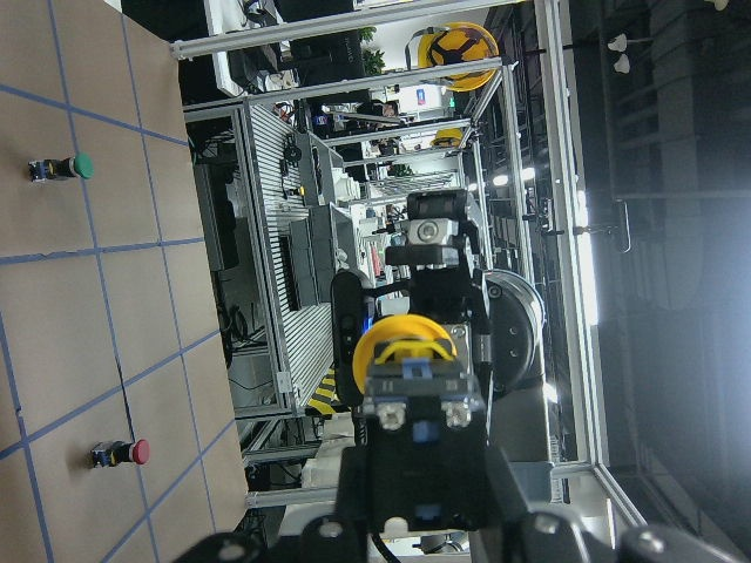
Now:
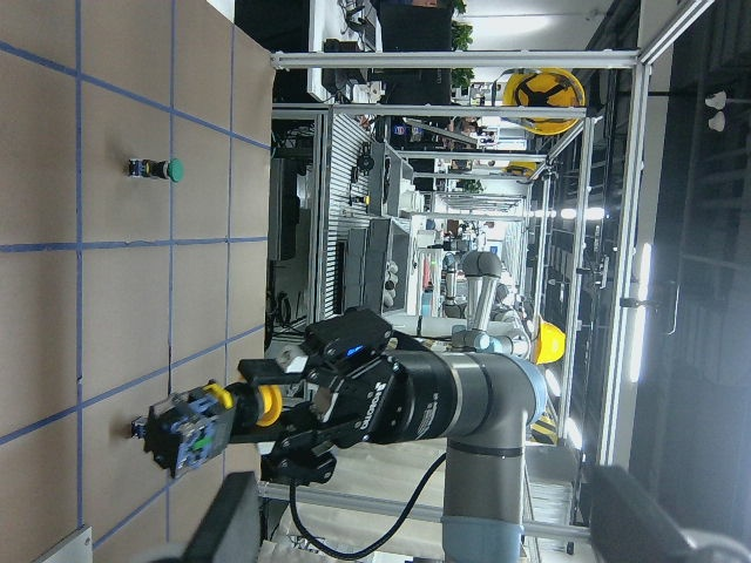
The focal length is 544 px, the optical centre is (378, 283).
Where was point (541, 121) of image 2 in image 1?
[459, 78]
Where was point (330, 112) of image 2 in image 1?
[245, 104]
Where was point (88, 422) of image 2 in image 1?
[39, 458]
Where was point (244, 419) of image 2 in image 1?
moved
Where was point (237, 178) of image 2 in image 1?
[158, 178]
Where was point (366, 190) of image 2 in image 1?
[299, 182]
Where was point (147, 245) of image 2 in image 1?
[69, 256]
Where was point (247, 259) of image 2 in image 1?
[185, 263]
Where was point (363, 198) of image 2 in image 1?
[297, 190]
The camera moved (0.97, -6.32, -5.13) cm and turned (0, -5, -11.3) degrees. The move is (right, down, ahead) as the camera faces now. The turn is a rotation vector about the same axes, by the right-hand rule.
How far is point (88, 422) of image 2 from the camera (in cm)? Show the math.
In image 1: (39, 458)
Lens distortion: small
Without the rotation = (39, 458) rotated by (0, 5, 11.3) degrees = (76, 387)
Shift in y = 387 - 422 = -35 px
Pixels from centre = 387 - 283 = 104 px
Depth = (focal length · move down - pixels from centre · move ahead) / shift = (544 · (-6.32) - 104 · (-5.13)) / (-35) = (-3438.08 - (-533.52)) / (-35) = -2904.56 / (-35) = 83.0 cm
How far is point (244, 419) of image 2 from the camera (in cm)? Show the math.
In image 1: it moved, so can't triangulate
Depth by eye ≈ 41.6 cm
